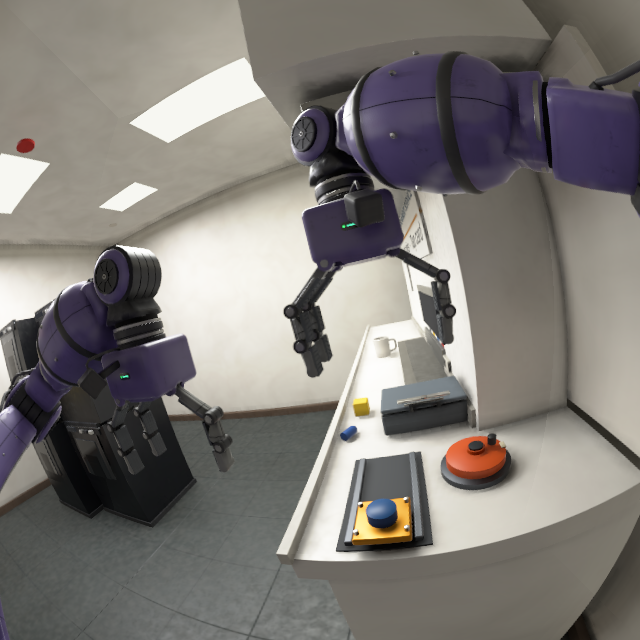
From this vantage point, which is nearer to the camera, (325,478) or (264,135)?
(325,478)

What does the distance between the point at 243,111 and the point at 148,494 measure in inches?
112.06

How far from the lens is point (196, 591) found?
98.1 centimetres

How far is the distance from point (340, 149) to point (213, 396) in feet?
12.54

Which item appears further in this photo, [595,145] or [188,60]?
[188,60]

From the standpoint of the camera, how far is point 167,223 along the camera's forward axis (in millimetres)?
3423

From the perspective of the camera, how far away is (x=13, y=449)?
222mm

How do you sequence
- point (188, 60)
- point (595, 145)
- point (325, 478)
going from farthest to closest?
point (188, 60) > point (325, 478) > point (595, 145)

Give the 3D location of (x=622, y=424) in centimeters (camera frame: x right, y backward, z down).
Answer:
(54.9, -31.6, 19.0)

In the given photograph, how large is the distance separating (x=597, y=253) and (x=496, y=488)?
1.497ft

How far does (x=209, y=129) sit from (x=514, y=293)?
233.6 cm

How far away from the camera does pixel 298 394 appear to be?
3355 millimetres

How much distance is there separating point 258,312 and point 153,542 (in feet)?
8.28

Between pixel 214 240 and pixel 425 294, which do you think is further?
pixel 214 240

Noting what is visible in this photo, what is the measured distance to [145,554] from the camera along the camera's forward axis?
4.037 ft

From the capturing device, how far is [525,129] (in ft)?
0.42

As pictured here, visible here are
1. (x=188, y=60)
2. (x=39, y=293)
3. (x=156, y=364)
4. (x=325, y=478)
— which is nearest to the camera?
(x=156, y=364)

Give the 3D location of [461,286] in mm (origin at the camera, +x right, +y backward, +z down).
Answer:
(300, -581, -71)

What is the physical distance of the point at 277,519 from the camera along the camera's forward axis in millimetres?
1566

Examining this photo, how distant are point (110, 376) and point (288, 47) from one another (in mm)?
531

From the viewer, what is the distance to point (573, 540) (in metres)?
0.27

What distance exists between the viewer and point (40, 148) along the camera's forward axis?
3.746 ft

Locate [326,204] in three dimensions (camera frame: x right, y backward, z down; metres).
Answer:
(0.006, -0.266, -0.108)
